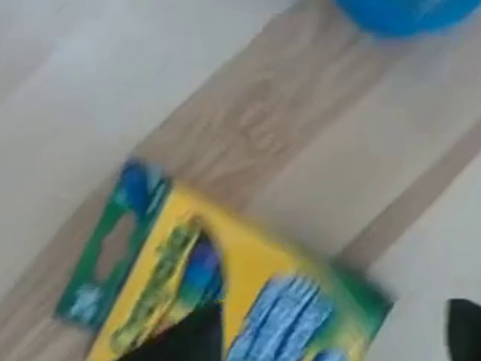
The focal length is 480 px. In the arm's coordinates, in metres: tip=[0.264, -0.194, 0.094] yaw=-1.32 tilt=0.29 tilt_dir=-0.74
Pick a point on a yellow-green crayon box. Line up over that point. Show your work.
Yellow-green crayon box: at (304, 311)
Where the gripper would land: (268, 253)
Gap right in the image ≈ 0.014 m
Gap up in the image ≈ -0.023 m
Image right, in the arm's axes = (cos(yaw), sin(yaw)) = (cos(-1.32), sin(-1.32)) = (0.248, -0.969)
Image up, in the arm's axes = (-sin(yaw), cos(yaw)) = (0.969, 0.248)
Move = gap right · image right + gap up · image up = 0.014 · (0.248, -0.969) + (-0.023) · (0.969, 0.248) = (-0.019, -0.019) m
New position = tip + move = (0.264, -0.194) + (-0.019, -0.019) = (0.245, -0.213) m
Distance to move = √((-0.019)² + (-0.019)²) = 0.027 m
Already lined up (within 0.02 m)? 0.027 ≥ 0.02, so no
